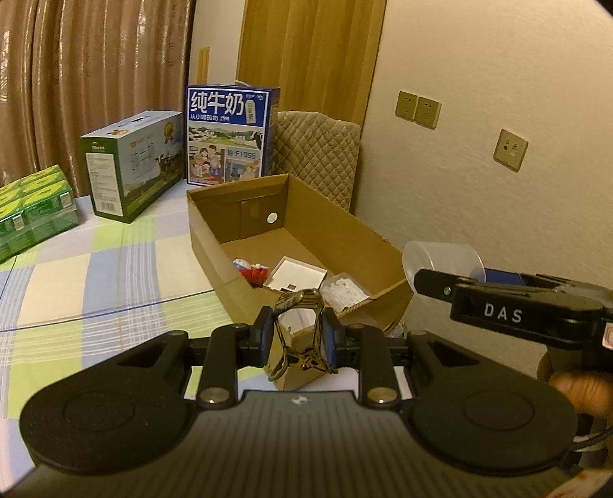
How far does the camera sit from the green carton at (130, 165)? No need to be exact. 52 centimeters
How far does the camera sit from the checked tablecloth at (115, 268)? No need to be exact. 45 centimeters
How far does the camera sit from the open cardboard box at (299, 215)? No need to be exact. 57 centimeters
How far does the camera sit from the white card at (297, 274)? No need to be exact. 51 centimeters
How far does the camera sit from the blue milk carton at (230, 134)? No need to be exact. 66 centimeters
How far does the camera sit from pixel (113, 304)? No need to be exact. 39 centimeters
